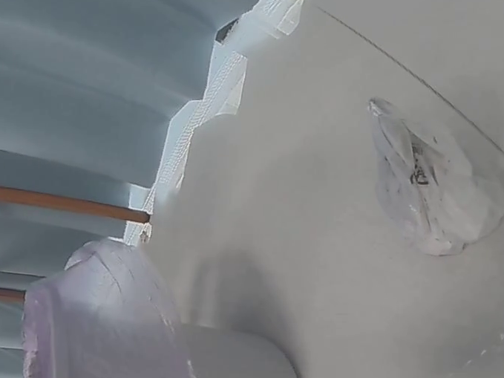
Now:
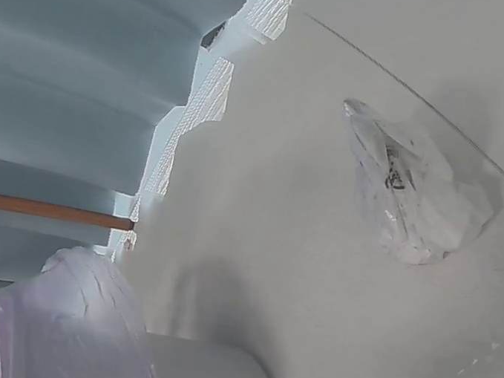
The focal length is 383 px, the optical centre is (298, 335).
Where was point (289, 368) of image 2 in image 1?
[311, 356]
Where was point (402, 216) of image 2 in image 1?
[425, 210]
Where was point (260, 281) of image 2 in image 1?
[280, 271]
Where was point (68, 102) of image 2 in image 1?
[84, 97]
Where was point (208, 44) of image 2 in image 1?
[222, 38]
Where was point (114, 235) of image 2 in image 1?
[130, 227]
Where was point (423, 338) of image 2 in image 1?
[442, 326]
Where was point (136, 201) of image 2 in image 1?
[151, 194]
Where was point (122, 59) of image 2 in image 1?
[139, 54]
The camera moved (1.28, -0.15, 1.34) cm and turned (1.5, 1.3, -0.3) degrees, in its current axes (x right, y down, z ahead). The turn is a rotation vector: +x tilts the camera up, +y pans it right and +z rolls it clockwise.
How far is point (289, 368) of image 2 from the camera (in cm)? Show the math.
In image 1: (311, 356)
Lens distortion: small
Corrected for the turn = (311, 356) rotated by (-1.5, -1.3, 0.3) degrees = (302, 366)
Shift in x = 302 - 289 = 13 px
Pixels from centre = 302 - 298 = 4 px
Depth = (focal length * move right - pixels from centre * move ahead) / shift = (383 * 1.28 - 4 * 1.34) / 13 = (490.24 - 5.36) / 13 = 484.88 / 13 = 37.3 cm
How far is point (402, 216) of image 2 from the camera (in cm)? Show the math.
In image 1: (425, 210)
Lens distortion: too large to triangulate
Estimated depth ≈ 23.7 cm
